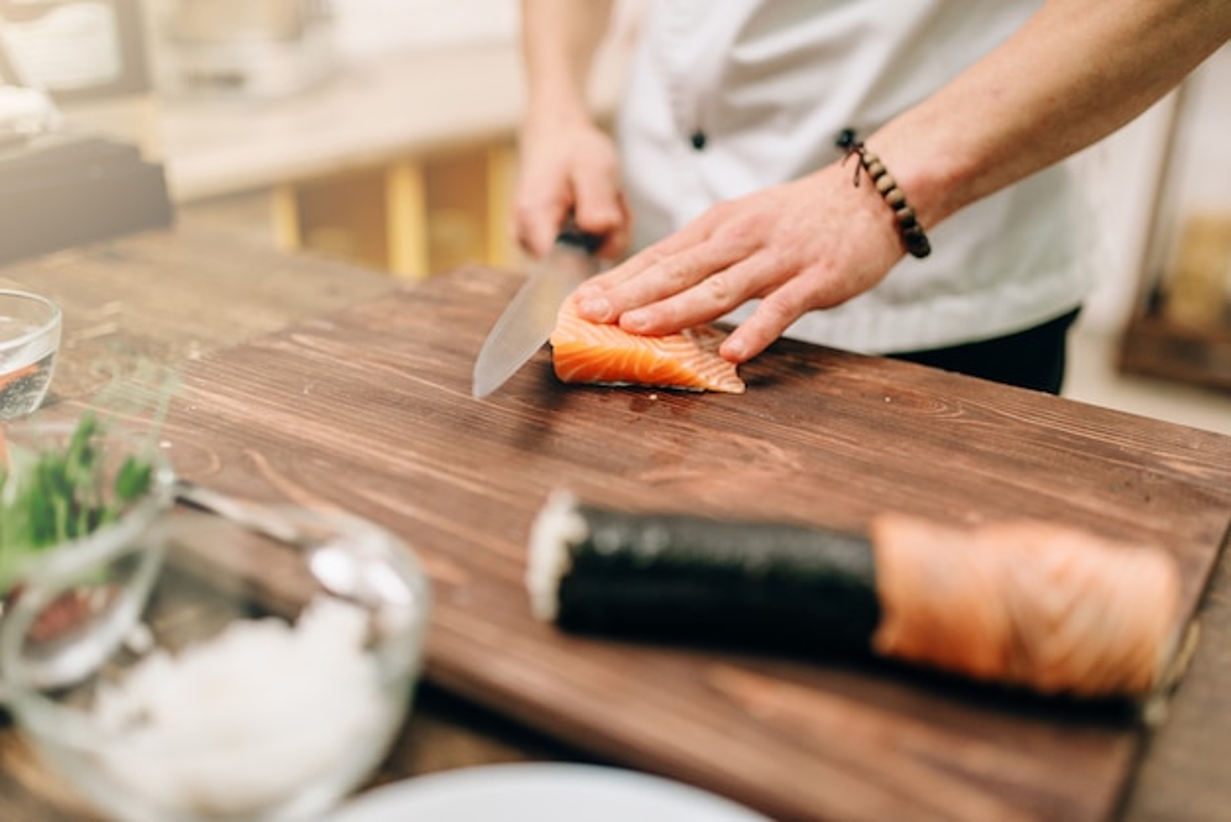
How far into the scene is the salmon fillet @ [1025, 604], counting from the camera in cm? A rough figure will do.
Roughly 54 cm
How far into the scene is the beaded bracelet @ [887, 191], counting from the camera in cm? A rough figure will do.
Roughly 80 cm
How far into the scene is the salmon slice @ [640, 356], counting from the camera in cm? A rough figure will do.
Roughly 76 cm
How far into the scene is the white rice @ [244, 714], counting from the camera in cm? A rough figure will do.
Roughly 49 cm
